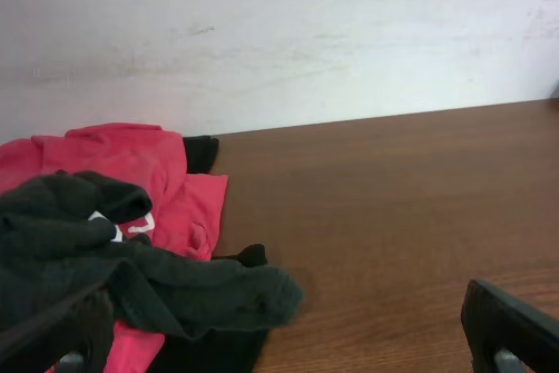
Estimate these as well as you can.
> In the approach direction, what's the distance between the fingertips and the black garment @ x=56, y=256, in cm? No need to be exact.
12 cm more.
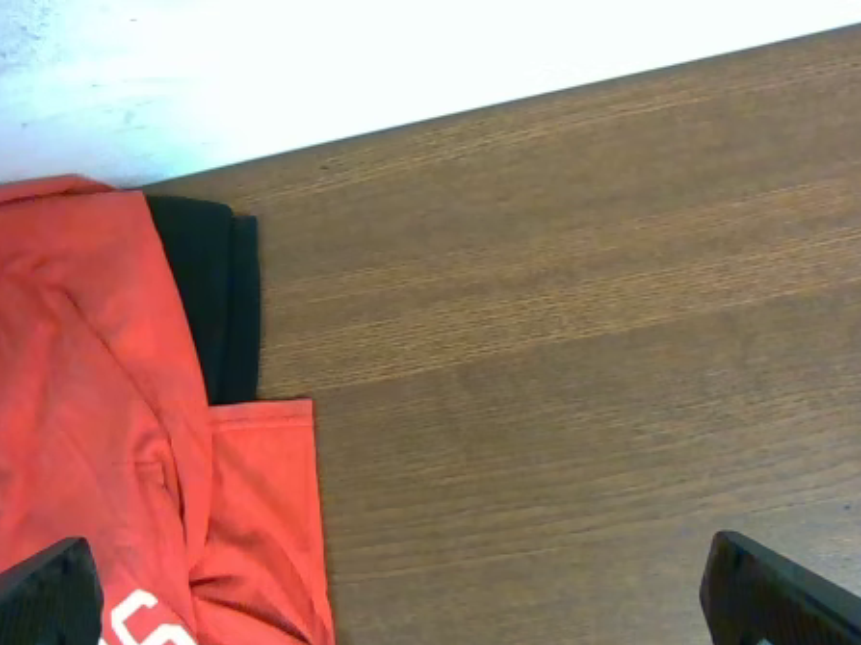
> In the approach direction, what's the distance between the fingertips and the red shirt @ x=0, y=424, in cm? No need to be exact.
21 cm more.
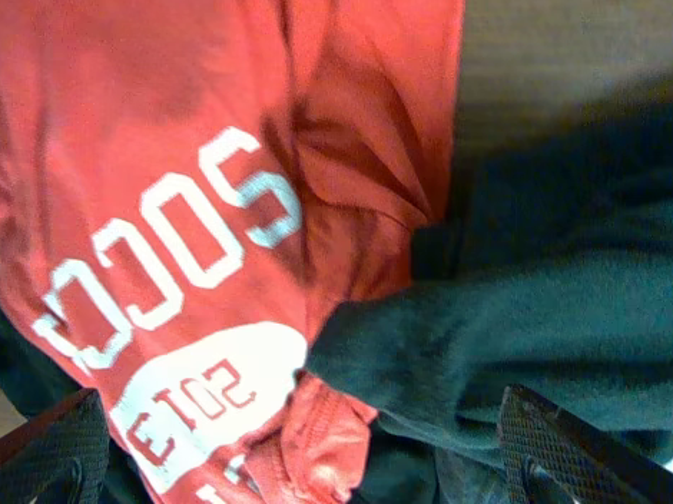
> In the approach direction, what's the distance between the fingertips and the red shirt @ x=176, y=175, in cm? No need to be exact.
12 cm more.
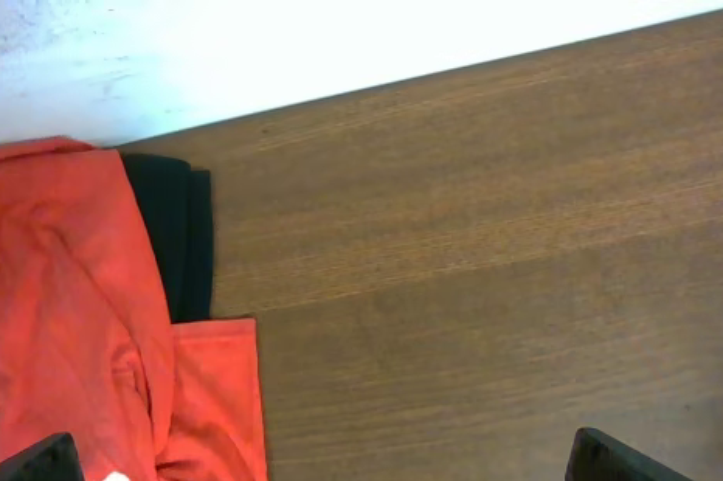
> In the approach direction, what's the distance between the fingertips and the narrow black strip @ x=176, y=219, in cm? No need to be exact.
27 cm more.
